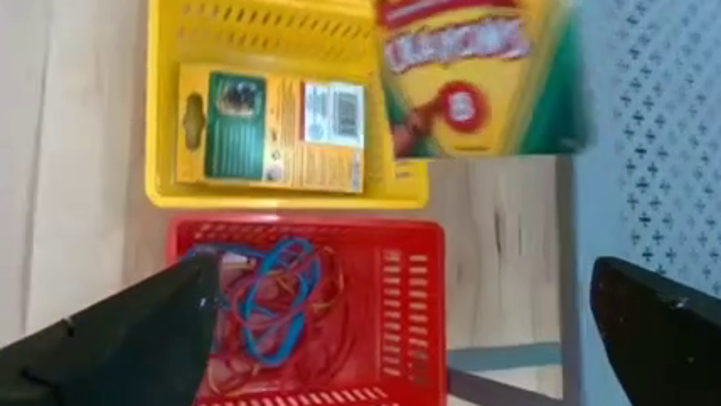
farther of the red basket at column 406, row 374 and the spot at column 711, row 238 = the red basket at column 406, row 374
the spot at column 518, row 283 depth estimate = 409 mm
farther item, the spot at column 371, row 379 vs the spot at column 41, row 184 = the spot at column 371, row 379
